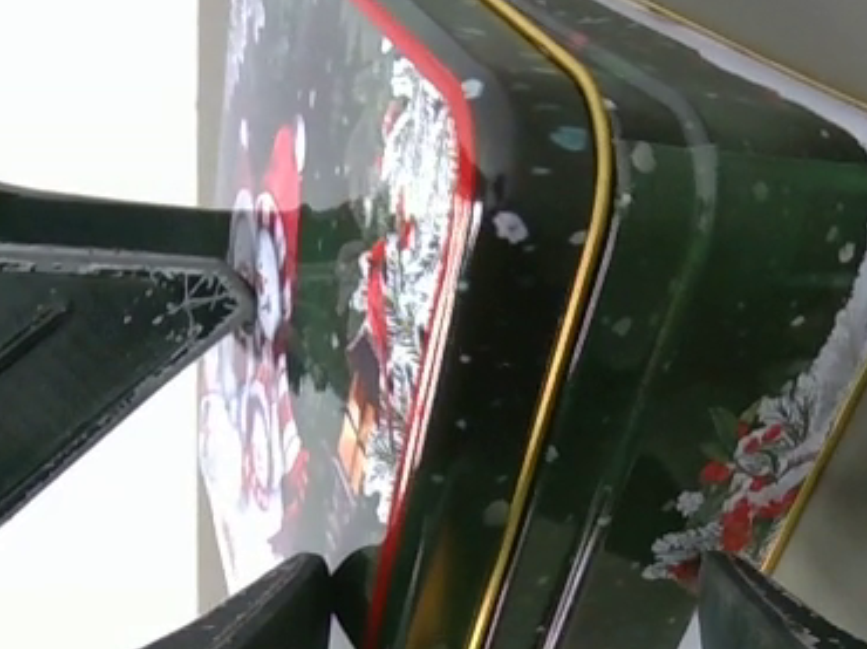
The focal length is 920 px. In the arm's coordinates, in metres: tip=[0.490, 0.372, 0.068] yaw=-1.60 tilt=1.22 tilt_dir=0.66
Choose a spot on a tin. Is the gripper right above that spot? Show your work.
Tin: at (561, 347)
Where the gripper would land: (702, 549)
Offset right in the picture ≈ 0.044 m, after correcting for the viewing angle (in raw pixels, the point is left of the landing spot)
Offset up in the picture ≈ 0.033 m
Picture right, in the arm's axes = (cos(yaw), sin(yaw)) = (cos(-1.60), sin(-1.60)) = (-0.029, -1.000)
Picture up, in the arm's axes = (-sin(yaw), cos(yaw)) = (1.000, -0.029)
Move = offset right × picture right + offset up × picture up = 0.044 × (-0.029, -1.000) + 0.033 × (1.000, -0.029) = (0.032, -0.045) m
New position = tip + move = (0.490, 0.372) + (0.032, -0.045) = (0.522, 0.327) m
Length of the move = √(0.032² + (-0.045)²) = 0.055 m
Lined up (within 0.02 m)? 0.055 ≥ 0.02, so no
